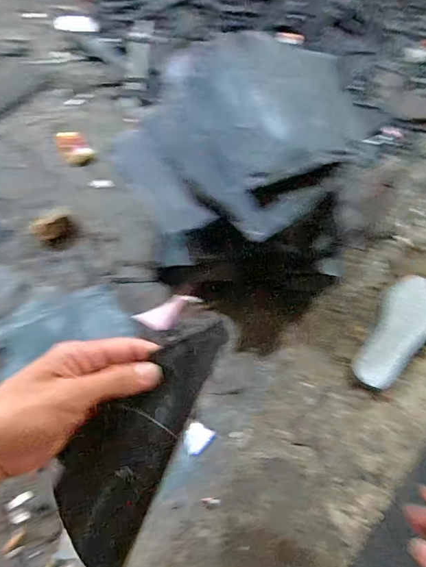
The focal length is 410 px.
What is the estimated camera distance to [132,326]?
2.591 feet

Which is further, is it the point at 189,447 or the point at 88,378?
the point at 189,447

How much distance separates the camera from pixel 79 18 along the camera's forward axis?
1.328 m

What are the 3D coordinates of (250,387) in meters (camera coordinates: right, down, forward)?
(0.066, 0.181, 0.675)

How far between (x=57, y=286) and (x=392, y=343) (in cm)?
65.5

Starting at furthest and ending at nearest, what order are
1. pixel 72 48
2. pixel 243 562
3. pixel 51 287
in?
pixel 72 48 > pixel 51 287 > pixel 243 562

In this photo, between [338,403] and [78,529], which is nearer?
[78,529]

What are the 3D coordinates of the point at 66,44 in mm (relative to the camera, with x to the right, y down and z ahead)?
(-368, -614, 1275)

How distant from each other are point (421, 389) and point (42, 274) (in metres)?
0.772

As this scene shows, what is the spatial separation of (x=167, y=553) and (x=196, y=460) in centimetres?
13.2

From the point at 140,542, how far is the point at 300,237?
0.560 metres

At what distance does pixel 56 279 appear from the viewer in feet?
2.954

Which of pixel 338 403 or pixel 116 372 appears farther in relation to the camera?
pixel 338 403

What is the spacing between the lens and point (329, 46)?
3.709 feet

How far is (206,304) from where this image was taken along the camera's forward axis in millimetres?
827

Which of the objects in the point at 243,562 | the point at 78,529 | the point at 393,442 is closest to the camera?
the point at 78,529

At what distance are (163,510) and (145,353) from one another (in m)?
0.389

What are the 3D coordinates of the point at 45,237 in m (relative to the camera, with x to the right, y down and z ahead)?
(-0.320, -0.077, 0.900)

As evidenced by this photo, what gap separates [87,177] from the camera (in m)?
1.022

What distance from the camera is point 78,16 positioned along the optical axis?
1.341 m

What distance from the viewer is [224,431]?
63.3cm

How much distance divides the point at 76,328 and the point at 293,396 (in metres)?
0.415

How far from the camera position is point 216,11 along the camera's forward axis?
116.4cm
